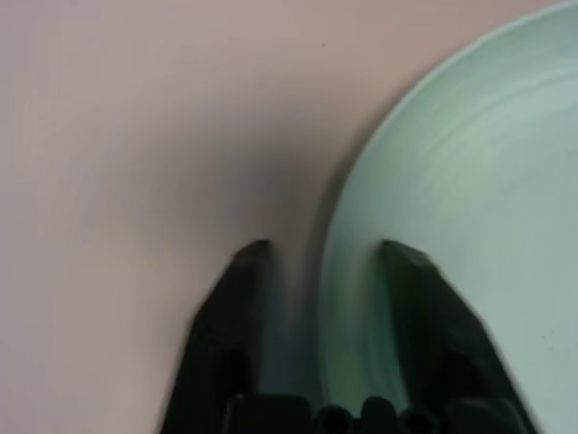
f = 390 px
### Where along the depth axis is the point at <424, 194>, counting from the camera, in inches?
4.5 inches.

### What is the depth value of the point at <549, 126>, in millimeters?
114 millimeters.

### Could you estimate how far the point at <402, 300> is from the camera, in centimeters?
9.2 centimeters.

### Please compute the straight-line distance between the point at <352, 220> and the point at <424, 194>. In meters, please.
0.023 meters.

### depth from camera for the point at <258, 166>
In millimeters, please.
124 millimeters.

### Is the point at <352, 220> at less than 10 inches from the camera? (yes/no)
Yes.

